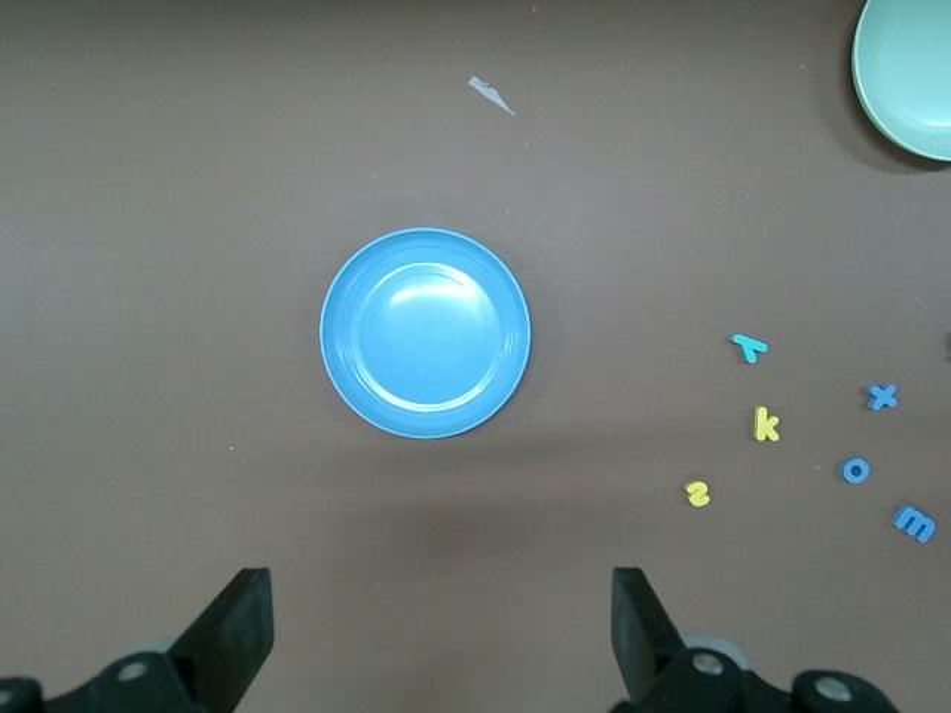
gripper lateral delta to the blue plate at (424, 320) - left 1.7 in
TCP to the blue plate at (424, 320) along tool axis - 15.8 in
